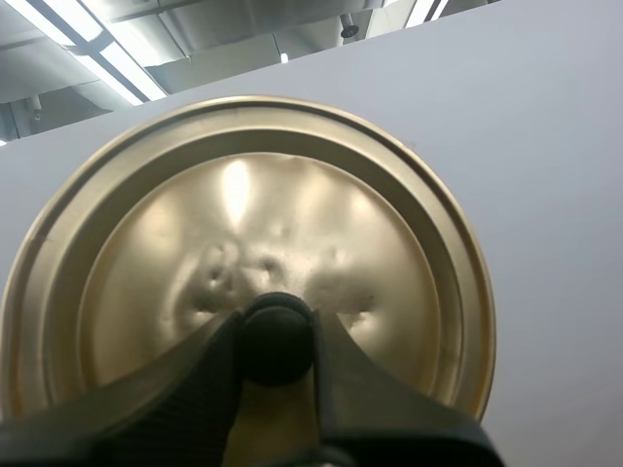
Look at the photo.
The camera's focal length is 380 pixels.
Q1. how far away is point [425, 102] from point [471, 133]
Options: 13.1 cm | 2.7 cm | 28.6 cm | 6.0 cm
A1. 6.0 cm

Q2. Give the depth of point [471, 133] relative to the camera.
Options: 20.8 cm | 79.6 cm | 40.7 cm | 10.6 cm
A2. 40.7 cm

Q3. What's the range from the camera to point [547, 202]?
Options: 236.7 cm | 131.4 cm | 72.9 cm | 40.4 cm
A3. 40.4 cm

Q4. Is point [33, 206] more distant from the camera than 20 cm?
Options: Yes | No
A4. Yes

